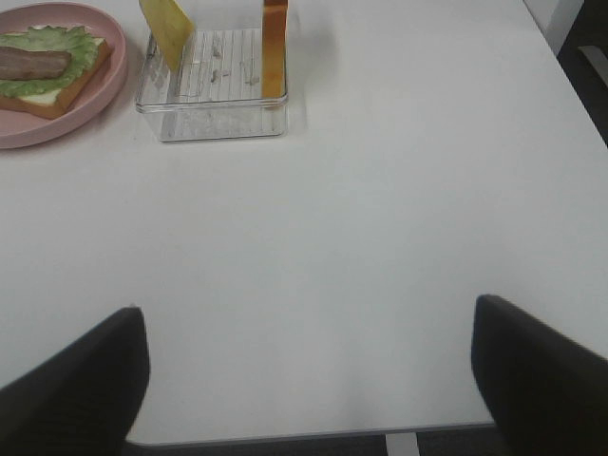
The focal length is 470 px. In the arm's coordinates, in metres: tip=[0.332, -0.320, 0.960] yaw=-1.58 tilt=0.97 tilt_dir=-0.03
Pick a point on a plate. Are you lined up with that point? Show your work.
Plate: at (22, 128)
Going straight down, the gripper lands: below the image
Offset right in the image: about -0.252 m
Offset up in the image: about 0.280 m
Image right, in the arm's axes = (cos(yaw), sin(yaw)) = (cos(-1.58), sin(-1.58)) = (-0.009, -1.000)
Image up, in the arm's axes = (-sin(yaw), cos(yaw)) = (1.000, -0.009)
Move = offset right * image right + offset up * image up = -0.252 * (-0.009, -1.000) + 0.280 * (1.000, -0.009) = (0.282, 0.249) m
Target = tip + move = (0.332, -0.320) + (0.282, 0.249) = (0.614, -0.071) m
Length of the move = sqrt(0.282^2 + 0.249^2) = 0.376 m
Lined up (within 0.02 m)? 0.376 >= 0.02, so no
